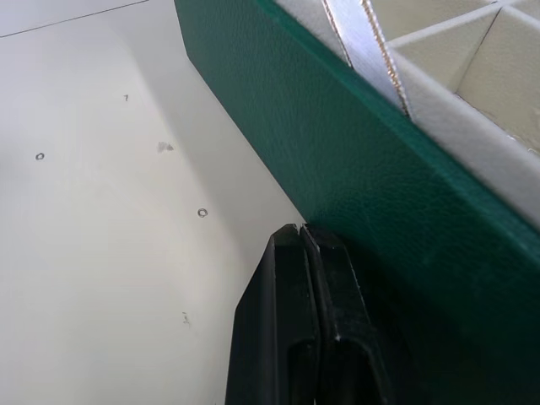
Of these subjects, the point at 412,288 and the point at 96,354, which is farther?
the point at 96,354

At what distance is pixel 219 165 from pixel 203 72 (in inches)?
1.97

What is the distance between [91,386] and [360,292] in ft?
0.232

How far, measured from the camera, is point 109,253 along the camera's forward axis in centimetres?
10.3

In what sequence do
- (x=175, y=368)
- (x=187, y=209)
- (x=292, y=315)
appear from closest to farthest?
(x=292, y=315)
(x=175, y=368)
(x=187, y=209)

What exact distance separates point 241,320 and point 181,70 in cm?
12.8

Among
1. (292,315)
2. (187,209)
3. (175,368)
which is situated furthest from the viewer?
(187,209)

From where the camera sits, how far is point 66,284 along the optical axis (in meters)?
0.097

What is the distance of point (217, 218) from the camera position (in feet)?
0.359

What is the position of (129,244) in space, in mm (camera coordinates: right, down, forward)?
(-44, 14, 105)

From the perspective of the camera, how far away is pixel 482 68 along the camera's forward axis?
0.379 feet

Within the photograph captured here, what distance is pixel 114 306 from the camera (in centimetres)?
9.4

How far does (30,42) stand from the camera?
16.8 cm

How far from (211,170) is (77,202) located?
4.7cm

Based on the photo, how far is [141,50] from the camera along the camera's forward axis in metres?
0.164

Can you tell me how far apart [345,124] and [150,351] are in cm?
7.5

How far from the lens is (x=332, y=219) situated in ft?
0.267

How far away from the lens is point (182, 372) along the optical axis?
8.4 cm

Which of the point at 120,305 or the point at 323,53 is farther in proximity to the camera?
the point at 120,305

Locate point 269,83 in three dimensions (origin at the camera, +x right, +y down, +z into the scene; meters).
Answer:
(0.000, -0.030, 0.086)

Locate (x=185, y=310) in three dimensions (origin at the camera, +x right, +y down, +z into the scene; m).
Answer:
(-0.024, 0.031, 0.093)

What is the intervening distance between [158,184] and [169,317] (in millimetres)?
48

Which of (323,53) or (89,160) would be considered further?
(89,160)
